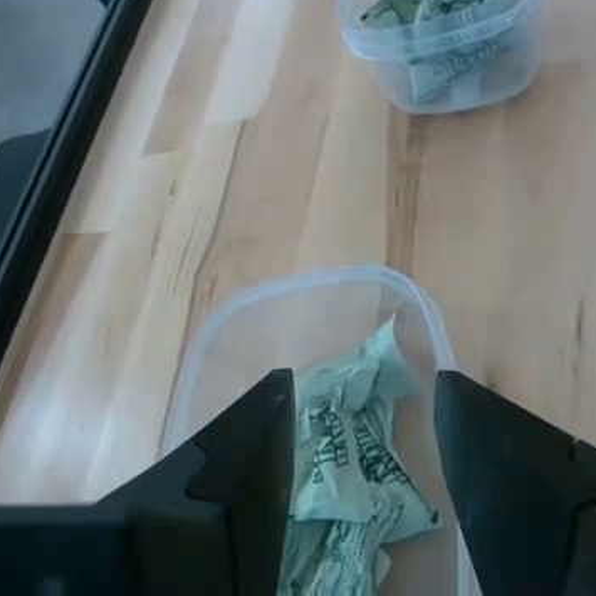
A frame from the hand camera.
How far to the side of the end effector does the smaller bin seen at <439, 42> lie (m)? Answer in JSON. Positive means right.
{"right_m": 0.036}
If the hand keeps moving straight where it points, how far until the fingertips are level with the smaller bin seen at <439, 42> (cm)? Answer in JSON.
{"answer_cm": 13.3}
